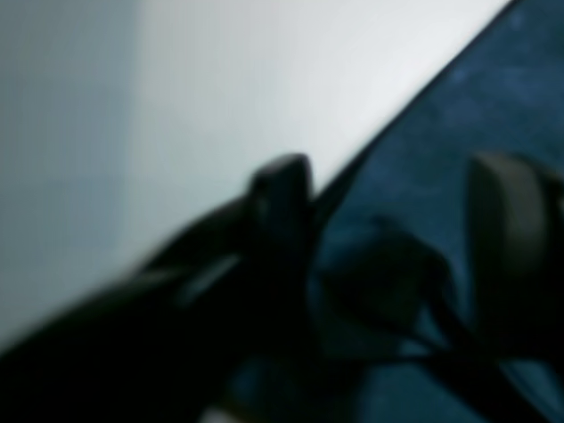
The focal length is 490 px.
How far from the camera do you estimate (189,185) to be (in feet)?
0.501

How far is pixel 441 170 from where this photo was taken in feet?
0.493

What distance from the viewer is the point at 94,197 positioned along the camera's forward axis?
150mm

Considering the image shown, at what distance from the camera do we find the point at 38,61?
155mm

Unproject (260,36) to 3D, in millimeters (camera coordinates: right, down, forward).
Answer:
(-6, -56, 161)

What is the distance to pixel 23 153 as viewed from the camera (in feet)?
0.494

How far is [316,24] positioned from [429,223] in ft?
0.252

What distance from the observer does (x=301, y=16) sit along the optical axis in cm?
16.4

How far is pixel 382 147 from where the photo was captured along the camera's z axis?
154 mm

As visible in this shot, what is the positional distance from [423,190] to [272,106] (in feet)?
0.180

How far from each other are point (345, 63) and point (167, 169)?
0.217ft

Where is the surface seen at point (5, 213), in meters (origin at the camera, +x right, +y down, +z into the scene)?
(-0.071, 0.001, 0.148)

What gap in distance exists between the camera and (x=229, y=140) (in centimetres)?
15.6

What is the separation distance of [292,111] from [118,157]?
52 mm

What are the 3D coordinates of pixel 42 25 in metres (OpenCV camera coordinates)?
(-0.066, -0.053, 0.156)

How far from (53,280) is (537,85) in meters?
0.165

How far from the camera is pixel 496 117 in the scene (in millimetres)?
156

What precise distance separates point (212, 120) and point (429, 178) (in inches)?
2.72
